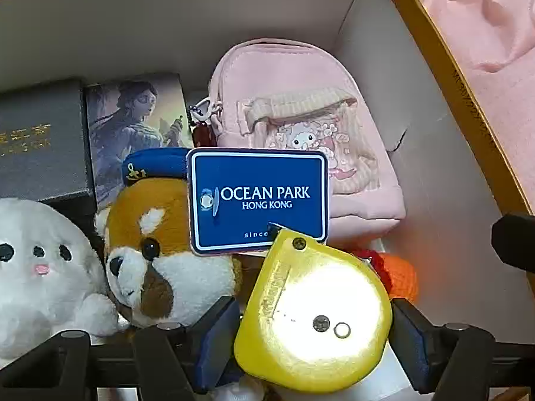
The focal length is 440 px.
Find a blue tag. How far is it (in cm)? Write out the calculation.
Pixel: (258, 199)
Edges: (256, 150), (261, 248)
Size in the image = √((261 − 256)² + (248 − 150)²) = 98 px
Real size ≈ 3.8 cm
Distance from the camera = focal length × real size ÷ size in the image = 440 × 3.8 ÷ 98 = 17.1 cm
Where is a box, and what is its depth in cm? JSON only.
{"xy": [438, 45], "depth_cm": 18.7}
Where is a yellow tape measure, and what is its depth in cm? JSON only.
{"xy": [315, 317], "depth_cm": 14.0}
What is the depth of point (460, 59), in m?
0.301
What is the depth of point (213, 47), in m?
0.235
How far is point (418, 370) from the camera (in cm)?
10.7
